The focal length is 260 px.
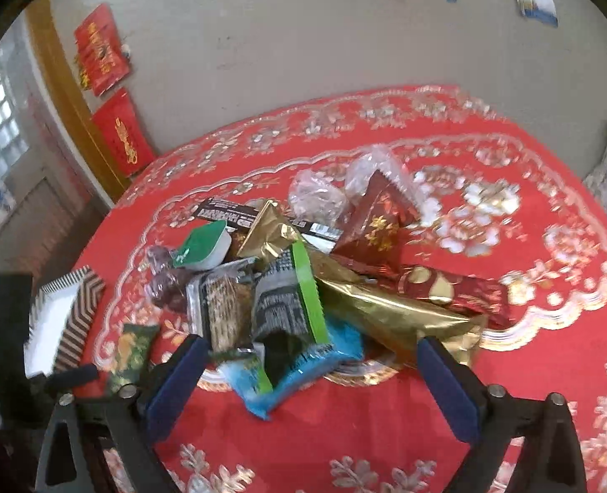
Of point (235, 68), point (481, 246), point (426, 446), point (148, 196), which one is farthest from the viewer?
point (235, 68)

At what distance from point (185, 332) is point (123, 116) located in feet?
2.313

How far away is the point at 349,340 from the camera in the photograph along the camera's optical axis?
0.446 feet

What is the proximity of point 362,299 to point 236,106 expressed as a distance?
23.84 inches

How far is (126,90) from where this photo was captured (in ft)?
1.598

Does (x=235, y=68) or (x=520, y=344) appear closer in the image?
(x=520, y=344)

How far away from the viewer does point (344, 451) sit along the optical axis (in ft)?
0.344

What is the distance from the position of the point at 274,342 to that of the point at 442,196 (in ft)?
0.653

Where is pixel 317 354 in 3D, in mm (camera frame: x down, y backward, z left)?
(58, -130, -7)

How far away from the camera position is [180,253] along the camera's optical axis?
198mm

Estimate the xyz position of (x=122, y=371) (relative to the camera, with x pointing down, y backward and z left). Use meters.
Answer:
(0.104, -0.161, 0.158)

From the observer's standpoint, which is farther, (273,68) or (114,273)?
(273,68)

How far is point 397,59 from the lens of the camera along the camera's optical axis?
1.482 ft

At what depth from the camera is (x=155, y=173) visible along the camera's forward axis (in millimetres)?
514

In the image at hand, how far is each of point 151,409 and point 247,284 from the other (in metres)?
0.104

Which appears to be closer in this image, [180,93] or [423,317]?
[423,317]

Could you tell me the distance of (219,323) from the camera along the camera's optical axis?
0.485 feet

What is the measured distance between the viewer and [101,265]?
31.5cm

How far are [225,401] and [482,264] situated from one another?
0.677ft

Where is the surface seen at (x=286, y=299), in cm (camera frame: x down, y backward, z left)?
(2.4, -11.7, 0.8)

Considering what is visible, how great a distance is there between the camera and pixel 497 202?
0.191m

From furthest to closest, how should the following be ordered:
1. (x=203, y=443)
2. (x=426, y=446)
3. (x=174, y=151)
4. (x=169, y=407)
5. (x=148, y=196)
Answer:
(x=174, y=151), (x=148, y=196), (x=203, y=443), (x=426, y=446), (x=169, y=407)

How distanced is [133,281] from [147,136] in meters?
0.556
